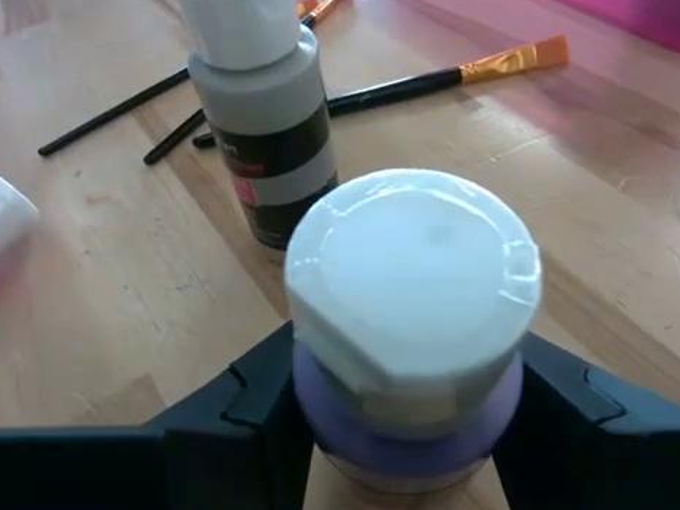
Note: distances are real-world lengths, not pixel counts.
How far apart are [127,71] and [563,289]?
242mm

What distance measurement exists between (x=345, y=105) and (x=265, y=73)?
4.32 inches

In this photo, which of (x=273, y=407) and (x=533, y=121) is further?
(x=533, y=121)

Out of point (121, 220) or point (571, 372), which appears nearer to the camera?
point (571, 372)

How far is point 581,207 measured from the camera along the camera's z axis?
0.570ft

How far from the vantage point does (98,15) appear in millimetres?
299

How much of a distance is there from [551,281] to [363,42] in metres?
0.17

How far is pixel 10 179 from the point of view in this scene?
21.5 cm

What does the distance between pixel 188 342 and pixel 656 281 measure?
0.16 metres

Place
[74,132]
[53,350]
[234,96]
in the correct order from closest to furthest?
1. [234,96]
2. [53,350]
3. [74,132]

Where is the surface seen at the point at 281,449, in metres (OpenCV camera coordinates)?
(-0.008, 0.027, 0.067)

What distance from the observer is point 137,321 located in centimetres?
16.4

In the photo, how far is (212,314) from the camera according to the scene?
0.16 metres

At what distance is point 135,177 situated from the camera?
207 millimetres

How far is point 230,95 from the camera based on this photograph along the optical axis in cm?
11.5

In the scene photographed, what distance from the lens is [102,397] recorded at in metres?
0.15

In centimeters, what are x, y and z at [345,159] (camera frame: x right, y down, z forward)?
(0.2, -4.1, 20.1)

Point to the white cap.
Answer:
(409, 288)

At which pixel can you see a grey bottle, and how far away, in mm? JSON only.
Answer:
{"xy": [260, 116], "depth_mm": 120}
